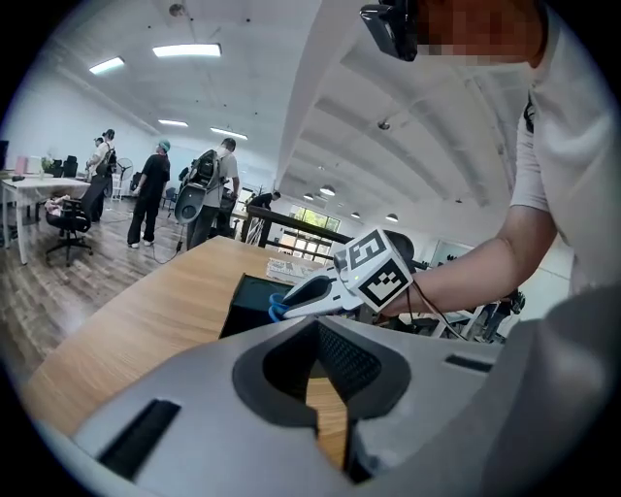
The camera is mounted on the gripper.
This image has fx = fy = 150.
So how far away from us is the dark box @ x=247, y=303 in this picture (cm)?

30.7

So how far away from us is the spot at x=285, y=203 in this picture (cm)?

589.9

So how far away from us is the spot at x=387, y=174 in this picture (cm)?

470.4

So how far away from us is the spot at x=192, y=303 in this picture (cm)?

29.9

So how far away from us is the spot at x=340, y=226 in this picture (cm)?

620.3

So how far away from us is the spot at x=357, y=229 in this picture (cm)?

622.6

